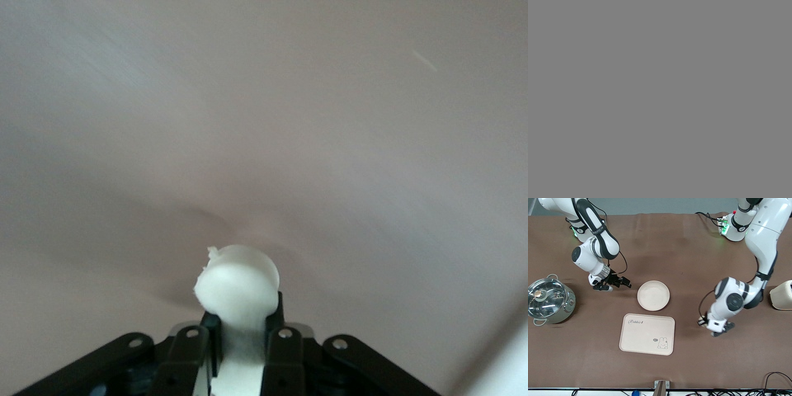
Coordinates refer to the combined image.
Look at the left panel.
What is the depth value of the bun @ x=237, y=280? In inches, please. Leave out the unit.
5.2
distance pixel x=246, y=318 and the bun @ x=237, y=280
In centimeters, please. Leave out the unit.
1.6
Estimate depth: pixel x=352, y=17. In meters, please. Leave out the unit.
0.172
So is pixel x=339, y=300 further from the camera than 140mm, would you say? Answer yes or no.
yes
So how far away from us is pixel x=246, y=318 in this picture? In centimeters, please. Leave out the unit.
13.1
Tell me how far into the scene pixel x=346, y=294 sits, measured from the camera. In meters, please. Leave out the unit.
0.206
